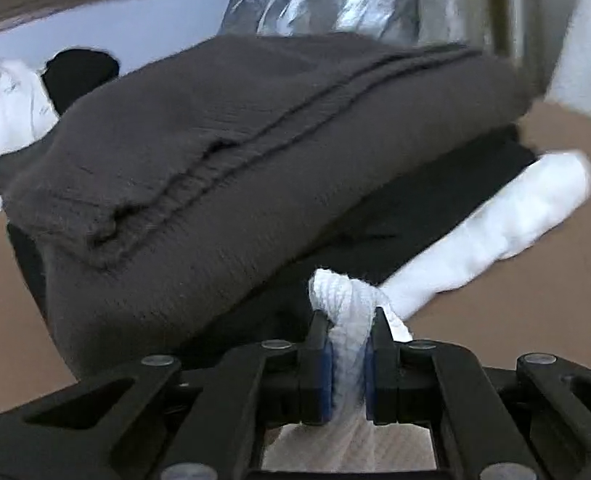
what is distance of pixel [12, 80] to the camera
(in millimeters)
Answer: About 636 millimeters.
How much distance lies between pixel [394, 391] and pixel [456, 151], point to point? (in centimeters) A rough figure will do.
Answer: About 26 centimeters.
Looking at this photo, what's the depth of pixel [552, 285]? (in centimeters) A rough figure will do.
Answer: About 37 centimeters.
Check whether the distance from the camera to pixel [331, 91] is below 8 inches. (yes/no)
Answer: No.
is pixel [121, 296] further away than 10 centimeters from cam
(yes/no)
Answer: Yes.
